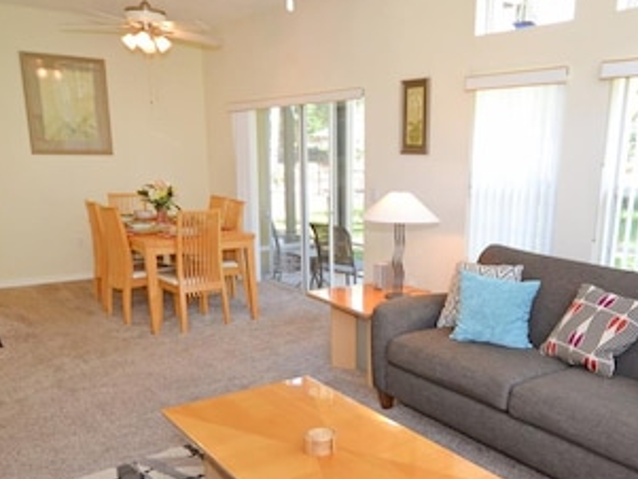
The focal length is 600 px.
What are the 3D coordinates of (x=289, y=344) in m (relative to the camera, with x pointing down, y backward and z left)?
(0.80, -4.50, 0.20)

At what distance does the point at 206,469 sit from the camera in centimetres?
249

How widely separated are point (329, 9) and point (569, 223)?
2955mm

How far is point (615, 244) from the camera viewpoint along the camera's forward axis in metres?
3.34

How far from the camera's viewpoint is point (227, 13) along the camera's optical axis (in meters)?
6.42

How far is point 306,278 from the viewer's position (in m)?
6.33

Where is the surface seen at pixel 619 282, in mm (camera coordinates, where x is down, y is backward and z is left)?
(219, -2856, -1514)

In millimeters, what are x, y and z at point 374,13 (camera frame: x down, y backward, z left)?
(-1749, -4924, -466)

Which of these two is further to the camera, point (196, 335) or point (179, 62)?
point (179, 62)

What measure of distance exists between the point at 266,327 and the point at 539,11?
3035mm

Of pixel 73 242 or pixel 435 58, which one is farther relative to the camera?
pixel 73 242

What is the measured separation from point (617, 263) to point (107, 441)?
2932 millimetres

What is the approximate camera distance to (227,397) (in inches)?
103

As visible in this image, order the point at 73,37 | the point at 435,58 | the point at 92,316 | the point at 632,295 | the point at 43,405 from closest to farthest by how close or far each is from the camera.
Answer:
the point at 632,295 < the point at 43,405 < the point at 435,58 < the point at 92,316 < the point at 73,37

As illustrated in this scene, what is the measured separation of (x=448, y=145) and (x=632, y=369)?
223 centimetres

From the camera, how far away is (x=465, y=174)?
14.0ft

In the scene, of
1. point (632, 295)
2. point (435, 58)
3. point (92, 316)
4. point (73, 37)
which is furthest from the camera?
point (73, 37)

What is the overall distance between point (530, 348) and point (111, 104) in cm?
559

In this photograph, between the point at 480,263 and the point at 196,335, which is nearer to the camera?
the point at 480,263

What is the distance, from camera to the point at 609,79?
129 inches

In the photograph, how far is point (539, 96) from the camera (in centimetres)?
375

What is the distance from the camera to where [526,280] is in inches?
129

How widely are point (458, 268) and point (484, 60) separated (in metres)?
1.52
